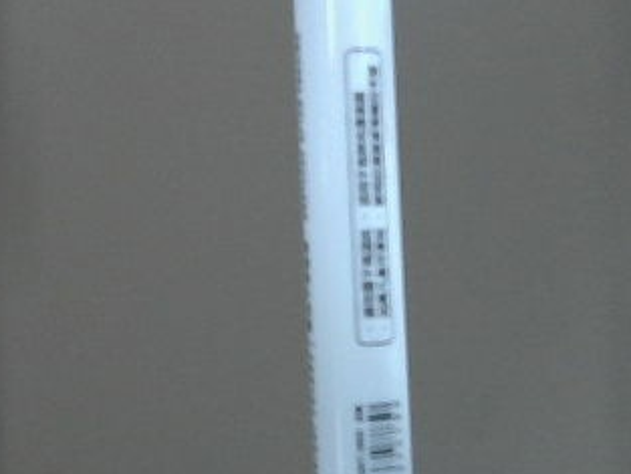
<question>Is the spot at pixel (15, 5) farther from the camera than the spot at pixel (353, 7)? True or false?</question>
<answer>true</answer>
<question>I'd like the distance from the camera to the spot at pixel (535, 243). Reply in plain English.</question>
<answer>That's 11.7 in.</answer>
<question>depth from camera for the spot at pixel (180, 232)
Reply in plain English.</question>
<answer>I'd estimate 10.7 in.</answer>
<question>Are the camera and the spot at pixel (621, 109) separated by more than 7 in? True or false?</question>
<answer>true</answer>
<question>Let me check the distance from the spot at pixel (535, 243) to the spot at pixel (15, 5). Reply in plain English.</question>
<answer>Roughly 6.8 in.</answer>
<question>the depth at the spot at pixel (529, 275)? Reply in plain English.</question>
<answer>The spot at pixel (529, 275) sits about 11.7 in away.</answer>
